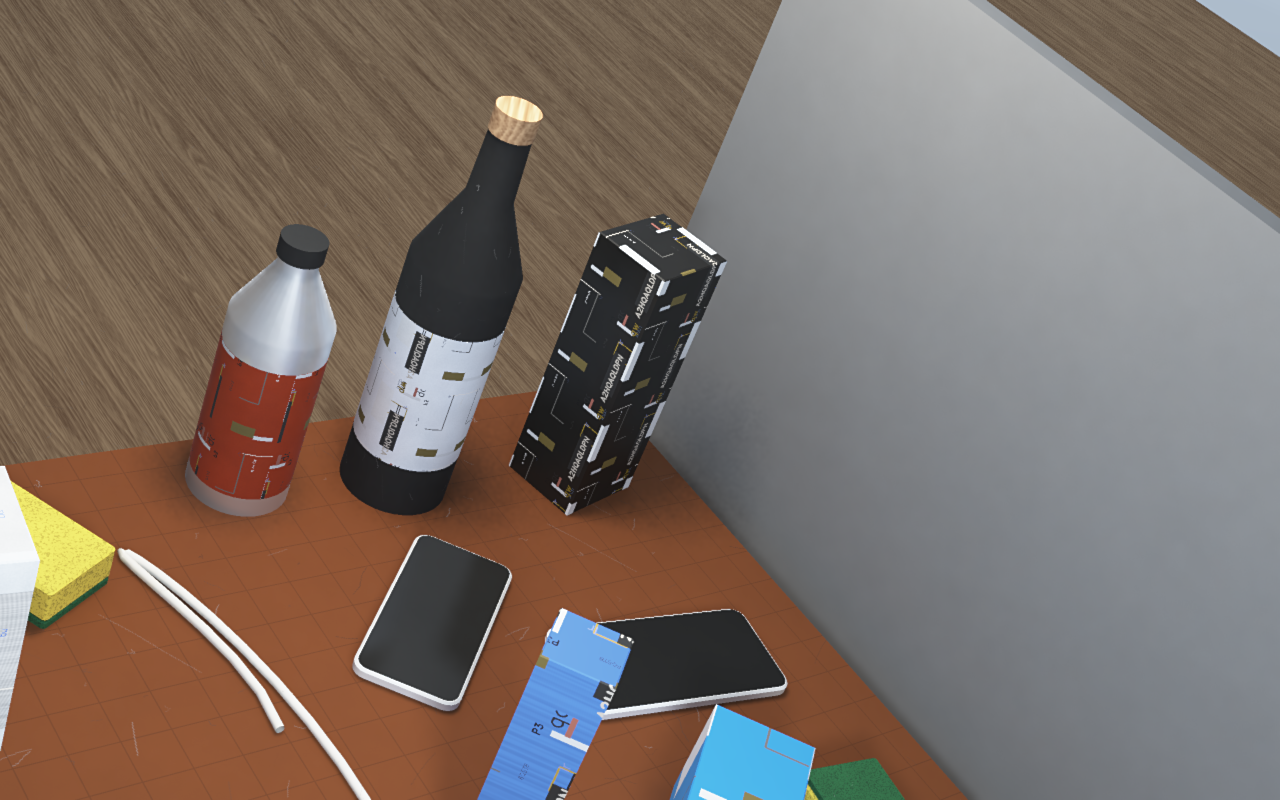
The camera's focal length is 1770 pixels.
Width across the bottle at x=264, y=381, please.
Around 2.6 inches across.
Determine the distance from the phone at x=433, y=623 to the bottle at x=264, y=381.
Straight line: 7.4 inches.
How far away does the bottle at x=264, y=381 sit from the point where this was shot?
Roughly 43.3 inches from the viewpoint.
